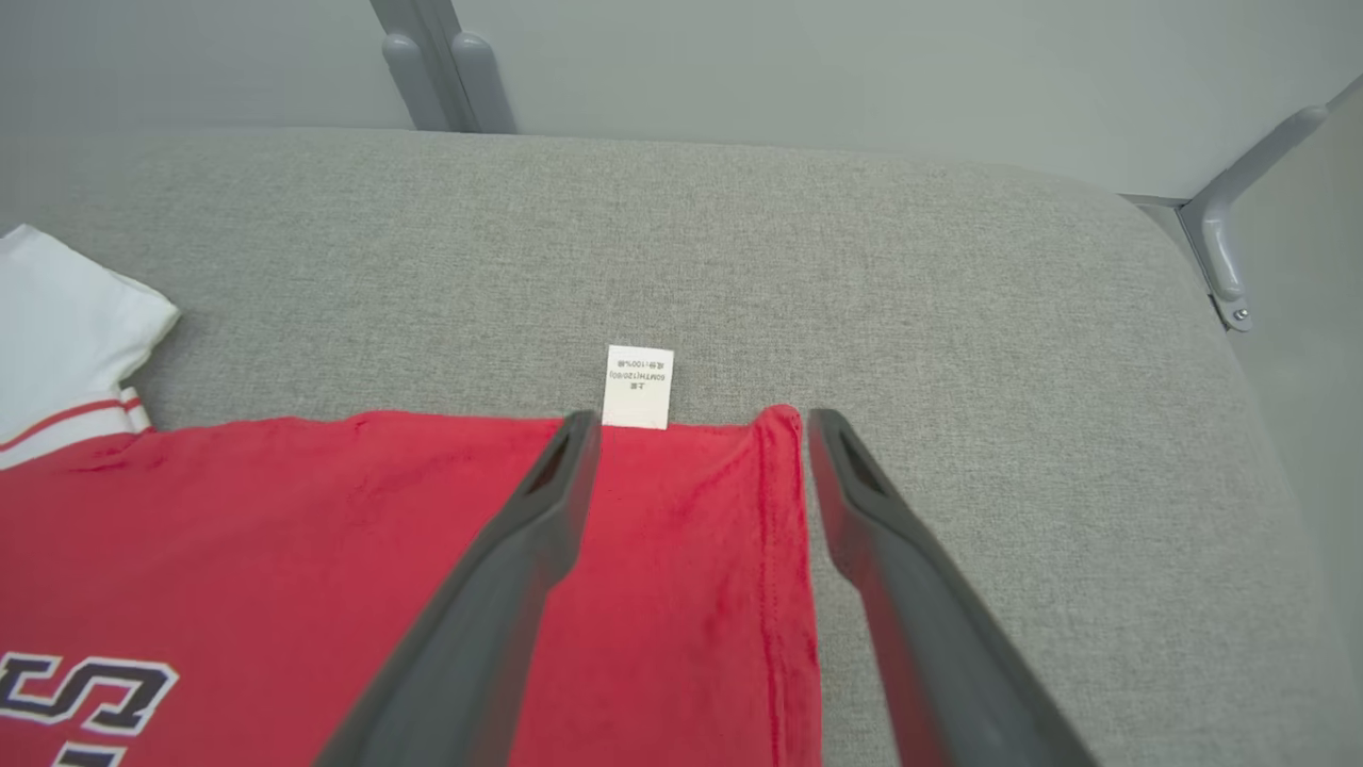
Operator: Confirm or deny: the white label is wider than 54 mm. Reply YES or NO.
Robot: NO
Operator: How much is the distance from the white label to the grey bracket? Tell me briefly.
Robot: They're about 887 mm apart.
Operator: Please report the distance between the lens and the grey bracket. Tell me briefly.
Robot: Somewhere near 671 mm.
